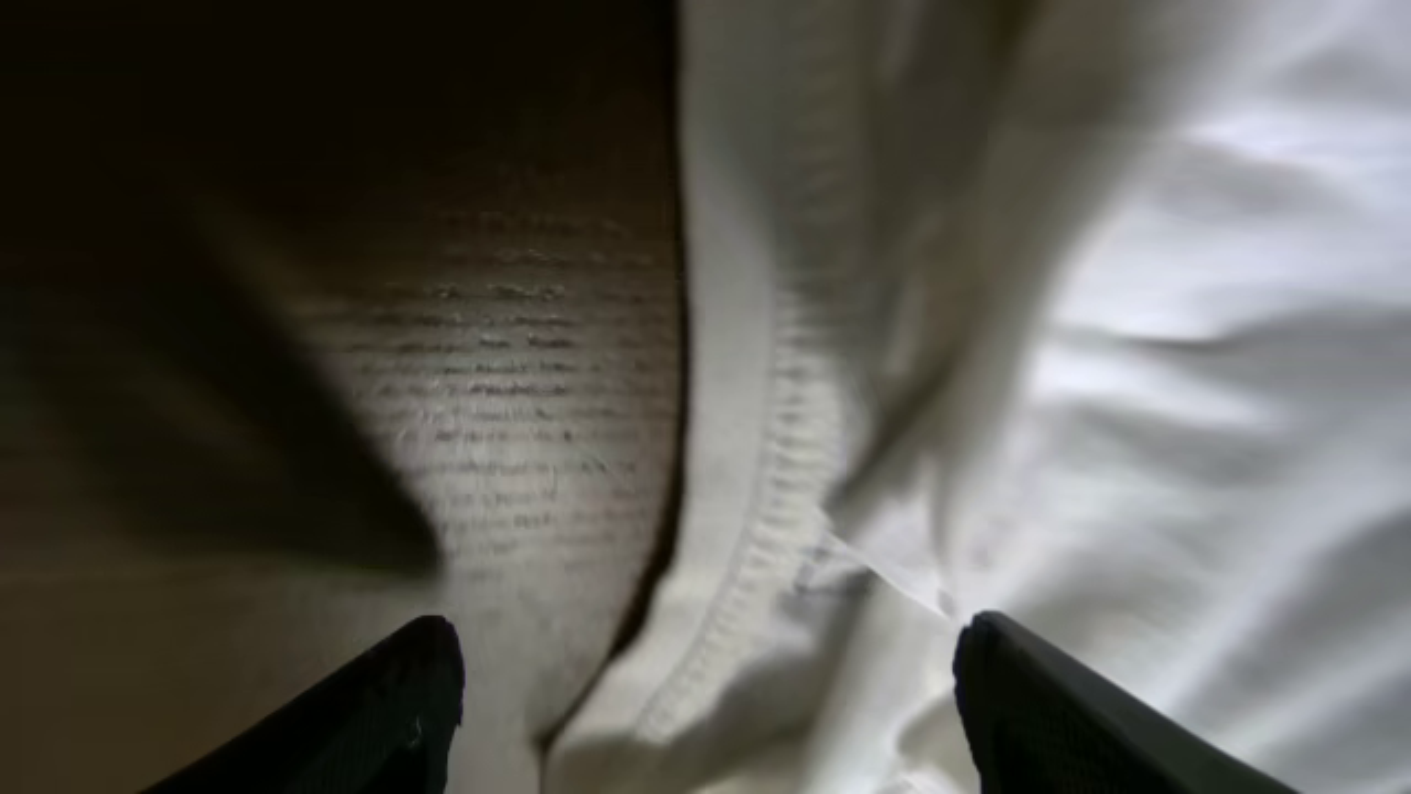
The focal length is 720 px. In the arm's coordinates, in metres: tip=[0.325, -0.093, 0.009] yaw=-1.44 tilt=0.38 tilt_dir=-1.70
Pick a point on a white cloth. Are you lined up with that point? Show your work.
White cloth: at (1061, 199)
Where the gripper would land: (657, 553)
Error right in the picture: about 0.053 m
Error up in the picture: about 0.053 m
Picture right, in the arm's axes = (cos(yaw), sin(yaw)) = (cos(-1.44), sin(-1.44)) = (0.130, -0.991)
Picture up, in the arm's axes = (-sin(yaw), cos(yaw)) = (0.991, 0.130)
Move = error right * picture right + error up * picture up = 0.053 * (0.130, -0.991) + 0.053 * (0.991, 0.130) = (0.059, -0.046) m
Target = tip + move = (0.325, -0.093) + (0.059, -0.046) = (0.384, -0.139) m
Length of the move = sqrt(0.059^2 + (-0.046)^2) = 0.075 m
Lined up (within 0.02 m)? 0.075 >= 0.02, so no
